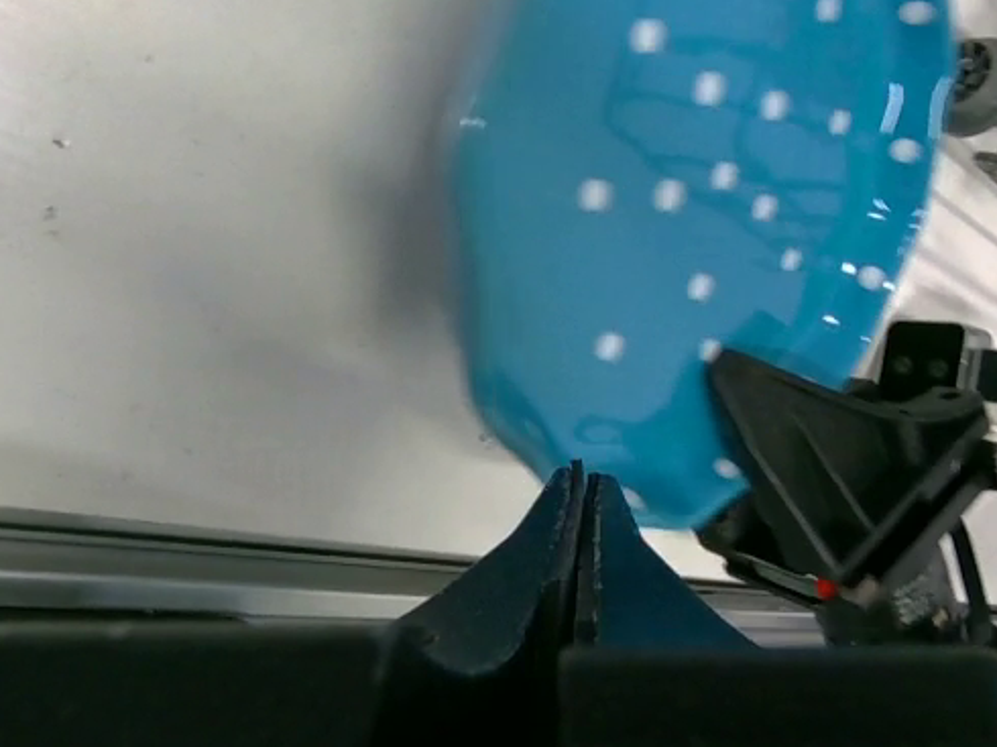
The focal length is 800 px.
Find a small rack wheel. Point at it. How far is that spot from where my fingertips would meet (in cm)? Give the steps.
Where the fingertips would meet: at (588, 484), depth: about 14.9 cm
Small rack wheel: at (991, 68), depth: about 27.8 cm
Ahead = object depth - fingertip depth = 27.8 - 14.9 = 12.9 cm
Right of the fingertips: about 13.7 cm
Down from the fingertips: about -13.1 cm
Distance = sqrt(ahead^2 + right^2 + down^2) = sqrt(12.9^2 + 13.7^2 + (-13.1)^2) = 22.9 cm
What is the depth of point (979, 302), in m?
0.408
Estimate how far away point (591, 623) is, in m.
0.078
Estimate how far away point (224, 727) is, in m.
0.031
